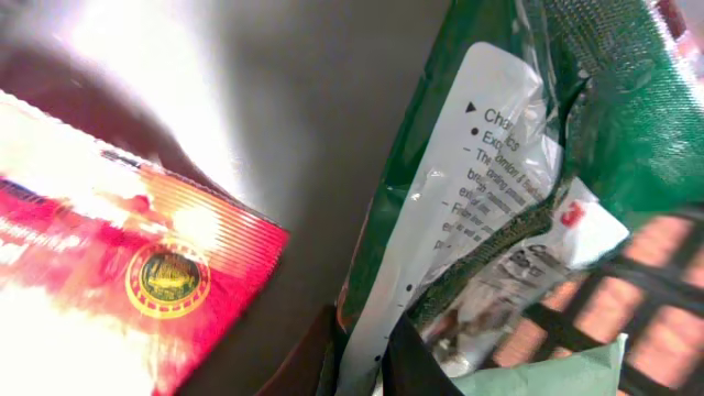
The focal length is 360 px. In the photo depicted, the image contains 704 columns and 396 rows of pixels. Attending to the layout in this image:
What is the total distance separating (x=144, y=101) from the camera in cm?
12.7

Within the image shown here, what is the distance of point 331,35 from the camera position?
13.9 cm

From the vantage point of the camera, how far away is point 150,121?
129 millimetres

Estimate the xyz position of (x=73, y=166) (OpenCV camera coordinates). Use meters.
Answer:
(-0.093, -0.011, 0.117)

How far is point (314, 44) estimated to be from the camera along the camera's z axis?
13.8 centimetres

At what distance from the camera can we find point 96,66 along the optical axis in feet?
0.399

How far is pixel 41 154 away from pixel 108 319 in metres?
0.057

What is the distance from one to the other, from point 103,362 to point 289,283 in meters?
0.069

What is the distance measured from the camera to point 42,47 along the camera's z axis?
0.382ft

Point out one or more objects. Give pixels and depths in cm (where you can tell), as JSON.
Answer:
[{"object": "green-and-clear packet", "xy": [484, 165]}, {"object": "glare-washed red packet", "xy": [142, 275], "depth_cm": 12.4}]

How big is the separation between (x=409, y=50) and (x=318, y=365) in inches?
5.00

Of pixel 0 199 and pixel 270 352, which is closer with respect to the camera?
pixel 0 199

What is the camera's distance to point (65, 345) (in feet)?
0.369

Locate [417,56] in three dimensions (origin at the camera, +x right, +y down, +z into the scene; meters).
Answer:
(0.026, -0.059, 0.148)

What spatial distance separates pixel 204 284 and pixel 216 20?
9.6 cm

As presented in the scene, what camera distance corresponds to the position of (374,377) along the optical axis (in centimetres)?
7.8

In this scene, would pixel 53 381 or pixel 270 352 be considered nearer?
pixel 53 381
